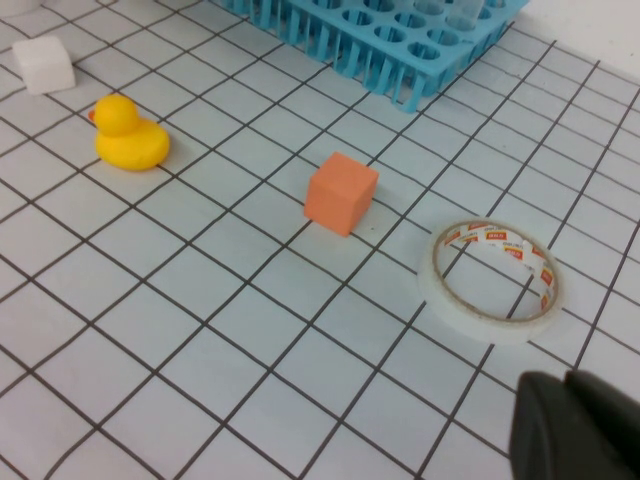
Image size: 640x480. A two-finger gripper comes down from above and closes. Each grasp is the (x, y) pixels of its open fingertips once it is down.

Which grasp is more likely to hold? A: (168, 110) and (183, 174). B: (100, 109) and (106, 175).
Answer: B

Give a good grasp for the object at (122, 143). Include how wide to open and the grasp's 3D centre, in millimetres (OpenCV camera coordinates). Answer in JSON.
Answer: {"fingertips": [[77, 148], [184, 125]], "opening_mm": 76, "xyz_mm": [-127, -78, 431]}

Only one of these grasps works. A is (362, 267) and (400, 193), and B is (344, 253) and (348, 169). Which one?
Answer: B

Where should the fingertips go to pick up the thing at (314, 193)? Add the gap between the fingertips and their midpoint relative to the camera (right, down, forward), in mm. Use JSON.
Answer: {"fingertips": [[303, 186], [373, 225]], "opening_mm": 59, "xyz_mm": [18, -29, 428]}

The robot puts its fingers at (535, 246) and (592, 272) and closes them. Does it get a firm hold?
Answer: No

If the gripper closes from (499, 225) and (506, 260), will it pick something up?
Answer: Yes

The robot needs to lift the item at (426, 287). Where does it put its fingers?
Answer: [[521, 301], [567, 329]]

